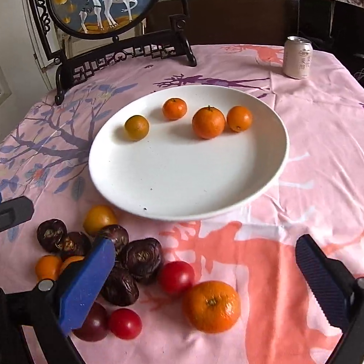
**Question:** In this picture, how far from the camera is the drink can at (x=298, y=56)? No need to be exact. Use a full sentence.
**Answer:** The drink can at (x=298, y=56) has a depth from the camera of 37 cm.

**Question:** In this picture, how far from the camera is the larger orange at (x=208, y=122)? No need to be exact. Use a full sentence.
**Answer:** The larger orange at (x=208, y=122) has a depth from the camera of 28 cm.

**Question:** In this picture, how far from the camera is the red tomato at (x=175, y=277)? No need to be exact. Use a full sentence.
**Answer:** The red tomato at (x=175, y=277) has a depth from the camera of 17 cm.

